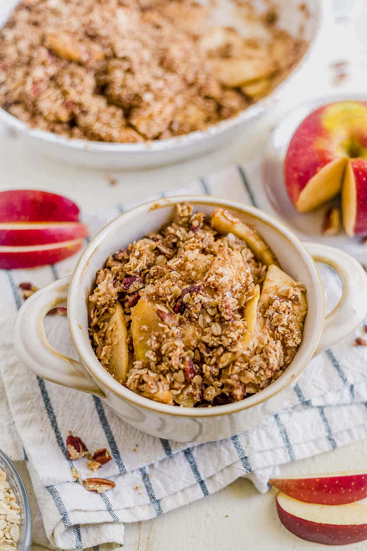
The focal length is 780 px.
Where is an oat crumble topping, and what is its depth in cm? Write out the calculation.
Position in the image: (196, 312)
Endpoints: (90, 317), (305, 305)
Span in pixels = sqrt((305 - 90)^2 + (317 - 305)^2) = 215 px
Real span: about 10.5 cm
Depth = focal length * real span / span in pixels = 780 * 10.5 / 215 = 38.1 cm
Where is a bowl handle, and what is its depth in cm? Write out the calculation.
Position in the image: (41, 346)
Endpoints: (31, 296), (71, 388)
Span in pixels = sqrt((71 - 31)^2 + (388 - 296)^2) = 100 px
Real span: about 4.9 cm
Depth = focal length * real span / span in pixels = 780 * 4.9 / 100 = 38.2 cm
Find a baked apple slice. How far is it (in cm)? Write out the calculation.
Position in the image: (118, 345)
Endpoints: (117, 302), (122, 384)
Span in pixels = sqrt((122 - 117)^2 + (384 - 302)^2) = 82 px
Real span: about 4.0 cm
Depth = focal length * real span / span in pixels = 780 * 4.0 / 82 = 38.0 cm
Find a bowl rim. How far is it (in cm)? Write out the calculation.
Position in the image: (168, 409)
Endpoints: (69, 316), (322, 305)
Span in pixels = sqrt((322 - 69)^2 + (316 - 305)^2) = 253 px
Real span: about 12.2 cm
Depth = focal length * real span / span in pixels = 780 * 12.2 / 253 = 37.6 cm
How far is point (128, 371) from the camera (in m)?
0.38
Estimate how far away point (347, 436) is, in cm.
44.3
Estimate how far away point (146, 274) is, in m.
0.40
